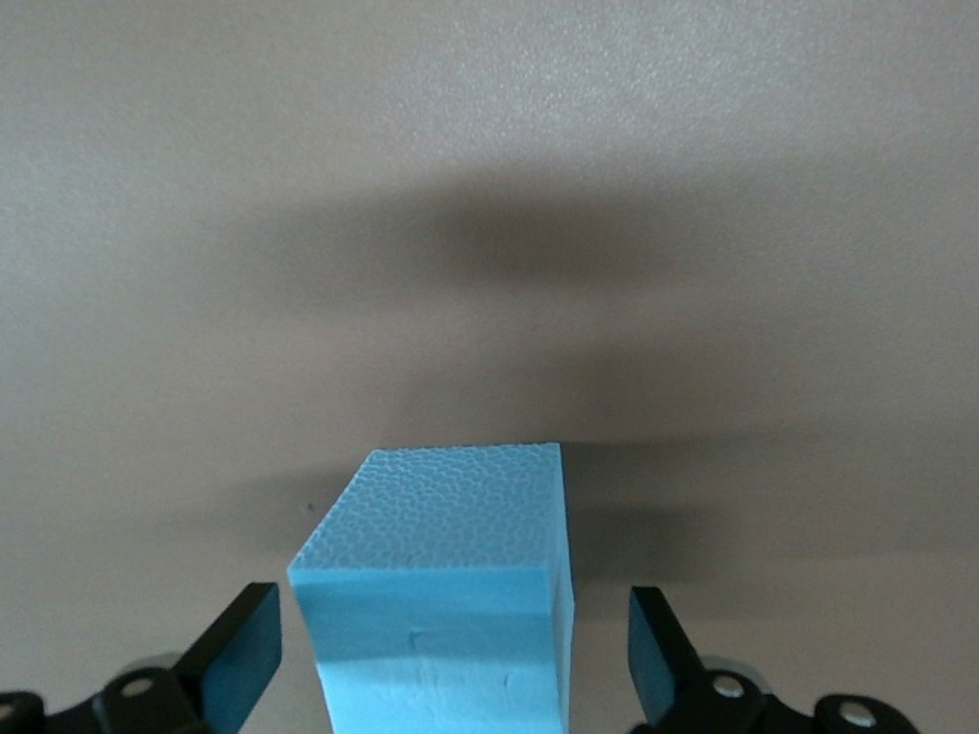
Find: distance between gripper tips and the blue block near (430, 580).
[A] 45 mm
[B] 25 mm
[A]
